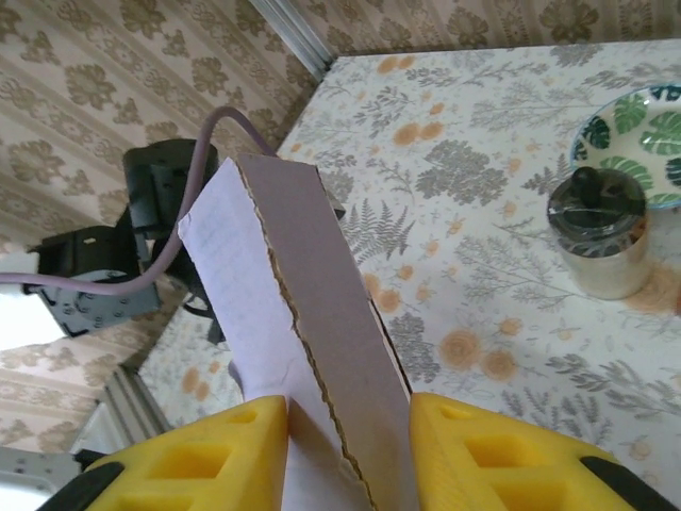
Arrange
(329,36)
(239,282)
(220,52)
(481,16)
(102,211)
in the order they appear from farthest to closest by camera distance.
(329,36), (220,52), (102,211), (481,16), (239,282)

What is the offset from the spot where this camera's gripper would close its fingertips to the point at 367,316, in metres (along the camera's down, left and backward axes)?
(-0.019, -0.005, -0.021)

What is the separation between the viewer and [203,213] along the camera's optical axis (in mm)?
115

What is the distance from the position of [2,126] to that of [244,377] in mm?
692

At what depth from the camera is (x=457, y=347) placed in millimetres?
421

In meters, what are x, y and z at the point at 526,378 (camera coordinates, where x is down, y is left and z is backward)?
(0.111, -0.164, -0.371)

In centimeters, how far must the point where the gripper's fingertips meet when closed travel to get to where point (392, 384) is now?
2.0

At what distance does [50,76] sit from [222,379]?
510 mm

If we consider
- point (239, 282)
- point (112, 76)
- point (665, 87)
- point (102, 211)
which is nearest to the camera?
point (239, 282)

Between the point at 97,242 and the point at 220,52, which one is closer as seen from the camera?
the point at 97,242

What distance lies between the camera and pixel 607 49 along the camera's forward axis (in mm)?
470

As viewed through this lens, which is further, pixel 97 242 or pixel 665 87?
pixel 665 87

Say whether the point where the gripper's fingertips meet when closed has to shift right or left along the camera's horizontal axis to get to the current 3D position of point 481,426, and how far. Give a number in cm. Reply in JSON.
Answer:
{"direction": "right", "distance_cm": 2.3}

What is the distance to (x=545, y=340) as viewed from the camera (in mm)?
376

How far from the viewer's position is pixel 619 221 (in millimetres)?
278

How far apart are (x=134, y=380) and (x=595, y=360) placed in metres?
0.72

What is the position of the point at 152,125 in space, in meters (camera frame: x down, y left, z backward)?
(-0.223, 0.328, -0.709)

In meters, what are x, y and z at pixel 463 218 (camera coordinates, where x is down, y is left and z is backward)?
(-0.042, -0.139, -0.484)

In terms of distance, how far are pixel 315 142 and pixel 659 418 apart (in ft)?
1.97

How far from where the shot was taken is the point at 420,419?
80 mm

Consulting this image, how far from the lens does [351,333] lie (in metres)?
0.11

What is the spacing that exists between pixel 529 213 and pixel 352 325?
15.25 inches

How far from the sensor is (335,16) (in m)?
0.73

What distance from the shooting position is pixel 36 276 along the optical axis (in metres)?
0.29

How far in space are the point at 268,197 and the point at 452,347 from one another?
35.9 centimetres

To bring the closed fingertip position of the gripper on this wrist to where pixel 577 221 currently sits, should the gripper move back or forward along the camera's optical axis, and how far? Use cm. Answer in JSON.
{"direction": "forward", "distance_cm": 20.1}

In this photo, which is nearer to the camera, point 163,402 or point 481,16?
point 481,16
